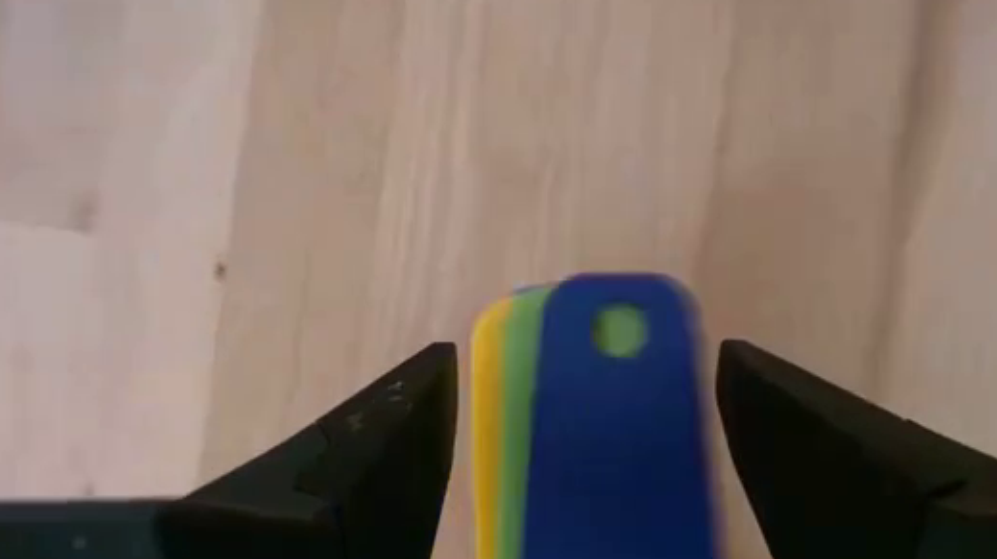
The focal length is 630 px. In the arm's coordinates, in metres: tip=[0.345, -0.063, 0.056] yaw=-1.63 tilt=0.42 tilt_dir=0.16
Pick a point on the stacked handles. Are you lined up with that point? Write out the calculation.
Stacked handles: pixel (596, 431)
Where the gripper would land: (590, 372)
Error right in the image ~ 0.001 m
Error up in the image ~ -0.009 m
Image right, in the arm's axes = (cos(yaw), sin(yaw)) = (cos(-1.63), sin(-1.63)) = (-0.059, -0.998)
Image up, in the arm's axes = (-sin(yaw), cos(yaw)) = (0.998, -0.059)
Move = error right * image right + error up * image up = 0.001 * (-0.059, -0.998) + (-0.009) * (0.998, -0.059) = (-0.009, 0.000) m
Goal = tip + move = (0.345, -0.063) + (-0.009, 0.000) = (0.336, -0.063) m
Distance to move = sqrt((-0.009)**2 + 0.000**2) = 0.009 m
Lined up (within 0.02 m)? 0.009 < 0.02, so yes
